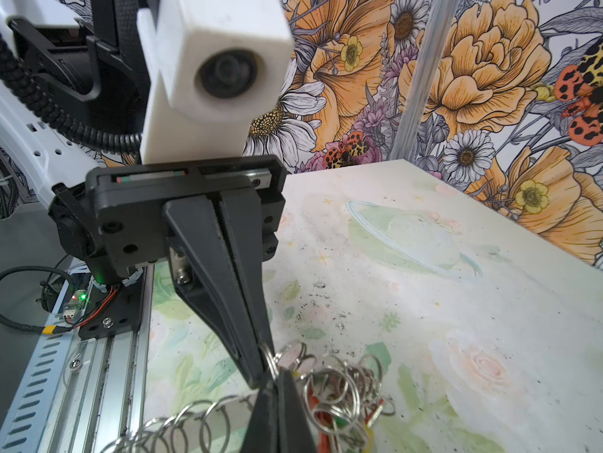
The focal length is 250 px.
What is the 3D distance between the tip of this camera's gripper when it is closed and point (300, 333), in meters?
0.246

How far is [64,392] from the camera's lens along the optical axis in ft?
0.791

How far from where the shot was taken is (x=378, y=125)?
79.5cm

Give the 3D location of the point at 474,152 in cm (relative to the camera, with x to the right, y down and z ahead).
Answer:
(42.1, -16.8, 67.9)

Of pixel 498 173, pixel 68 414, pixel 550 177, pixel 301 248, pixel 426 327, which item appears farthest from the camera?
pixel 498 173

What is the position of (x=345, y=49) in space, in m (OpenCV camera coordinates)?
(0.102, -0.396, 0.645)

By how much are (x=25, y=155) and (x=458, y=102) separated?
0.850m

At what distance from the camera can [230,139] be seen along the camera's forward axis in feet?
0.415

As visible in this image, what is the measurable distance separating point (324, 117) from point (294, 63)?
149 millimetres

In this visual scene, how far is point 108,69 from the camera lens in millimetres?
162

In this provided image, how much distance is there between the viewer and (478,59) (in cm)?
64.6

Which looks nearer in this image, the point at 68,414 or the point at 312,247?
the point at 68,414

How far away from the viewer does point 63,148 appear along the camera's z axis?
0.262 meters

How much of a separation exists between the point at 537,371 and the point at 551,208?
37.4cm

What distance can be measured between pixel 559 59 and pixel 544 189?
8.56 inches

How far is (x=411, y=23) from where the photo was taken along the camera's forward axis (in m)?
0.679

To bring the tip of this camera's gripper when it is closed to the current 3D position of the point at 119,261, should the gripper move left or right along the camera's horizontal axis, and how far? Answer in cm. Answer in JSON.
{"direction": "left", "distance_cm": 8.2}

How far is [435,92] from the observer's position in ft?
2.478

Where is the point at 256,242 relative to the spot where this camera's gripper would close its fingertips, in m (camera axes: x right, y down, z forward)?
(-0.012, -0.047, 0.028)

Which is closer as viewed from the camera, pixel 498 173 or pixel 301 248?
pixel 301 248

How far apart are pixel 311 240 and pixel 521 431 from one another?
33.5 cm

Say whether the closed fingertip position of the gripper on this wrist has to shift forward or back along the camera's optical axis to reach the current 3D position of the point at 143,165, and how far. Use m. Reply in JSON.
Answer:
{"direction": "forward", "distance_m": 0.026}

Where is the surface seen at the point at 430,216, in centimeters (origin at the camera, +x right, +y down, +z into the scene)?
(27.1, -1.7, 57.1)

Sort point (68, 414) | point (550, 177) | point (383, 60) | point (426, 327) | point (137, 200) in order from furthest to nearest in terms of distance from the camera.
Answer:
point (383, 60)
point (550, 177)
point (426, 327)
point (68, 414)
point (137, 200)

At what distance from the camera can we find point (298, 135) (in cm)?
70.7

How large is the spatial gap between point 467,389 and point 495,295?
17.4 cm

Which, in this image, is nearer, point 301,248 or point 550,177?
point 301,248
